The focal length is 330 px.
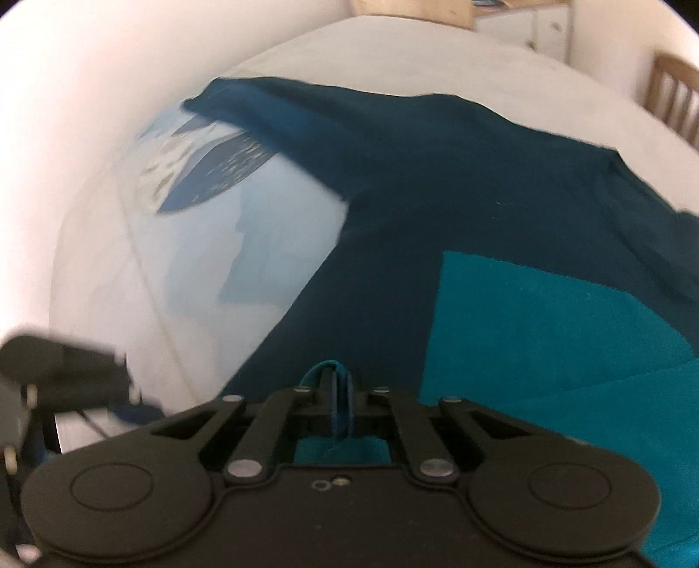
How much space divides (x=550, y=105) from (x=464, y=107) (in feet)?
0.372

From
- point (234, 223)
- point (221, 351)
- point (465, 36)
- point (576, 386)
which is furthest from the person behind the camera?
point (465, 36)

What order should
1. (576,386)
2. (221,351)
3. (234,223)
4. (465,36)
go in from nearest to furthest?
(576,386), (221,351), (234,223), (465,36)

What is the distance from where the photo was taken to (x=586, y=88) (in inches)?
10.76

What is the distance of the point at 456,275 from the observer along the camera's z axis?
0.658 feet

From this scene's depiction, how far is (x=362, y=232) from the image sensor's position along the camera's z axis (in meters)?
0.230

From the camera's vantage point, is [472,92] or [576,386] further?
[472,92]

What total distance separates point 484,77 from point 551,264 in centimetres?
27.6

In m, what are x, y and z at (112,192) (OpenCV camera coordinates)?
(-0.344, -0.159, 0.366)

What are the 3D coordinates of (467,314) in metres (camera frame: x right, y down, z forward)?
(0.072, 0.008, 0.188)

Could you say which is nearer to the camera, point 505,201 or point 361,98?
point 505,201

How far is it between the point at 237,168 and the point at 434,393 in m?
0.278

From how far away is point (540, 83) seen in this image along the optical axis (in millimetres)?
287

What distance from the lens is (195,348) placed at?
0.724 ft

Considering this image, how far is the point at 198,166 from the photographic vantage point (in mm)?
324

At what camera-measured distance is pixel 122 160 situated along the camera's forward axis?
16.18 inches

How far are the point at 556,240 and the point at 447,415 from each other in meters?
0.183

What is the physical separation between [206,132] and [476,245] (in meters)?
0.364

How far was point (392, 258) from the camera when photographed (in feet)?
0.709

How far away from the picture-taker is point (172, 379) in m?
0.214

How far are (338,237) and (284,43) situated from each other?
0.532 m

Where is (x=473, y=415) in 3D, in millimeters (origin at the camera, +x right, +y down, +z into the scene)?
(34, 31, 80)

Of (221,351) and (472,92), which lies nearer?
(221,351)
